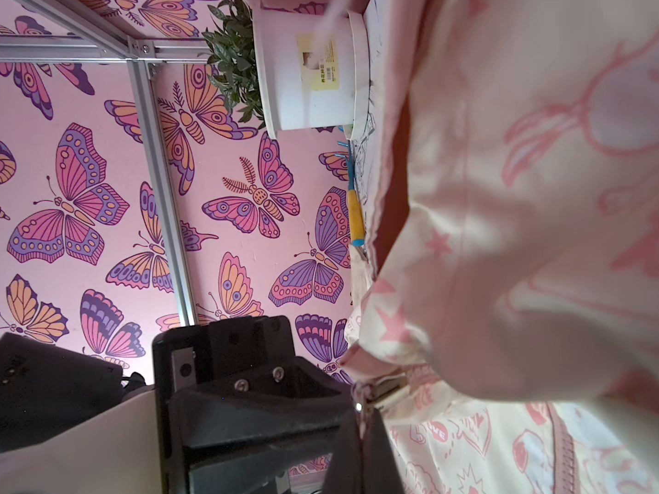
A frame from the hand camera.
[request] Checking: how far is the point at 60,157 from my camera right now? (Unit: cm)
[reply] around 67.2 cm
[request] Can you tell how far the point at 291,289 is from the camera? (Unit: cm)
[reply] around 76.4 cm
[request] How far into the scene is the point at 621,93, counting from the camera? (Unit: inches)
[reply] around 2.3 in
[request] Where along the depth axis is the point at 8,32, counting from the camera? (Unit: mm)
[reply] around 579 mm
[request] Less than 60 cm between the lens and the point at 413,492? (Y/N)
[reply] Y
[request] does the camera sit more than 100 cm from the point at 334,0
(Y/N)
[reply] N
